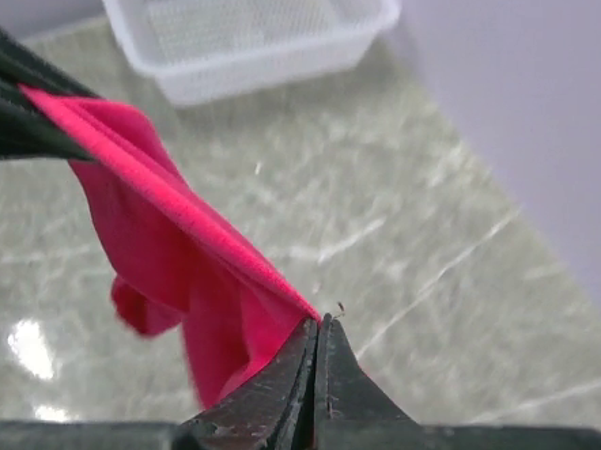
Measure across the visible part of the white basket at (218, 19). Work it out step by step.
Actual size ~ 34.1 cm
Edge pixels: (112, 23), (393, 23)
Apparent size = 393 - 112 = 281 px
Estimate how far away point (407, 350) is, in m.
0.601
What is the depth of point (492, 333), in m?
0.621
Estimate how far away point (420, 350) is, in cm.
60.3
